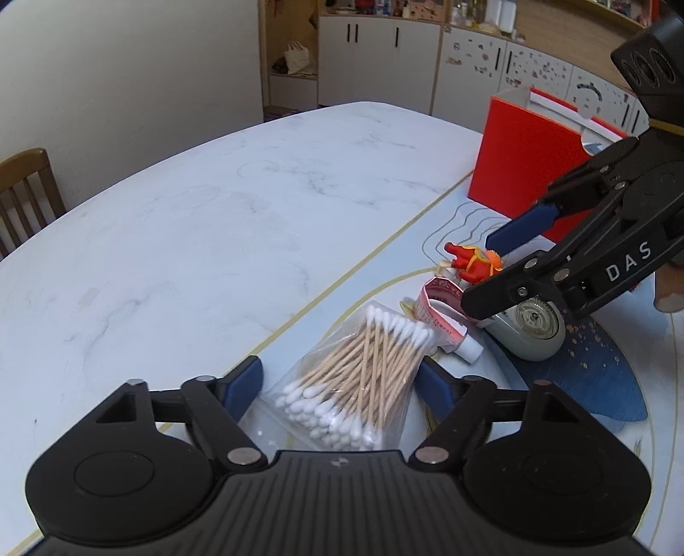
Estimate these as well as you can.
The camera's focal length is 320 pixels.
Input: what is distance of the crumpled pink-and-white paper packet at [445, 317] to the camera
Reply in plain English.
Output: Close to 167 mm.
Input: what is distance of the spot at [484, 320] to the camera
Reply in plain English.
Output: Close to 177 mm.
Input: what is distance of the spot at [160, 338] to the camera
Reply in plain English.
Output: Close to 174 mm.
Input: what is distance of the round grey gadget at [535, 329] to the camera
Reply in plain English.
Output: Close to 170 mm.
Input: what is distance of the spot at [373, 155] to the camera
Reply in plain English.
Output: Close to 354 mm.
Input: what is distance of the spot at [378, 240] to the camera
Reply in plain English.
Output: Close to 244 mm.
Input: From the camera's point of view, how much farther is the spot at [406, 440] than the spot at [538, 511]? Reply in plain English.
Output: by 100 mm
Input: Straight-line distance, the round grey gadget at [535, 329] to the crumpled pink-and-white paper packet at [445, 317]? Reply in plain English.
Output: 65 mm or so.
